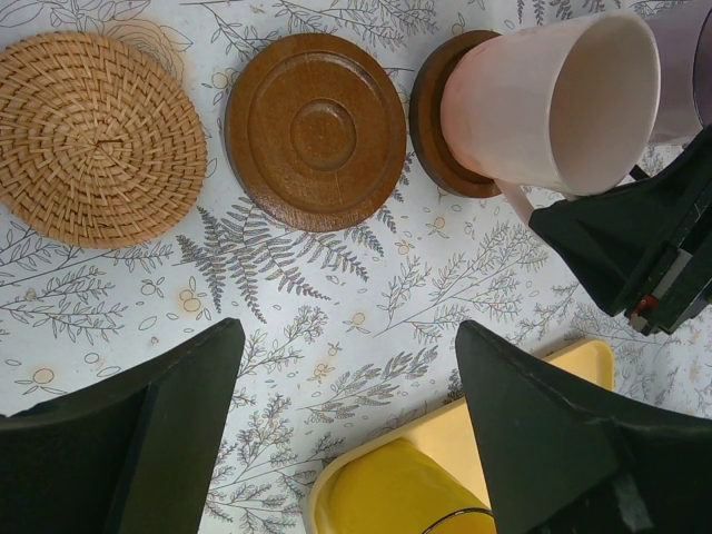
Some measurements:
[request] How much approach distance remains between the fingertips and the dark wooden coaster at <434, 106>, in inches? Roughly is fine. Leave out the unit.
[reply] 7
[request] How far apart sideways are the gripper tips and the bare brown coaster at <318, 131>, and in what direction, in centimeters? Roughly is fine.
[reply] left: 2
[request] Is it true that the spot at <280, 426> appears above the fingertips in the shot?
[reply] No
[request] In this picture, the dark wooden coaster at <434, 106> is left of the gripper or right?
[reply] right
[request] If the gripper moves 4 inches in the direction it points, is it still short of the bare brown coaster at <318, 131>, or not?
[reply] Yes
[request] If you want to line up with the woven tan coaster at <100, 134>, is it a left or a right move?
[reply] left
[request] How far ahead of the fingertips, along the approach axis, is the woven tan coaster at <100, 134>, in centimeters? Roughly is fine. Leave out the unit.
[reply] 10
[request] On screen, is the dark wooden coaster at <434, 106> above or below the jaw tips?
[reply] Above
